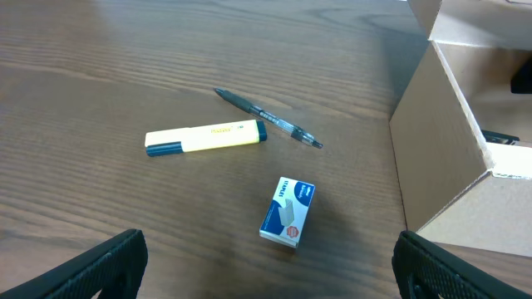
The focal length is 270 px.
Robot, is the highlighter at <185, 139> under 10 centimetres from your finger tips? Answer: No.
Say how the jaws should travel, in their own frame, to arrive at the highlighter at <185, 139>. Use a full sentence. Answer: It's 7.8 centimetres left, 3.3 centimetres down and 16.5 centimetres forward in the gripper's frame.
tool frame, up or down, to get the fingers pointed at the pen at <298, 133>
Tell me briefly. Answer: You'd move down.
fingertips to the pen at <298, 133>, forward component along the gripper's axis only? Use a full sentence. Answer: The approach-axis offset between the TCP and the pen at <298, 133> is 18.7 centimetres.
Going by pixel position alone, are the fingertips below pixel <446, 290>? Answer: No.
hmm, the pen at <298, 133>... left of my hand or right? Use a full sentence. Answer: The side of the gripper that the pen at <298, 133> is on is the right.
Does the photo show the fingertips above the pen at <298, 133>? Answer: No.
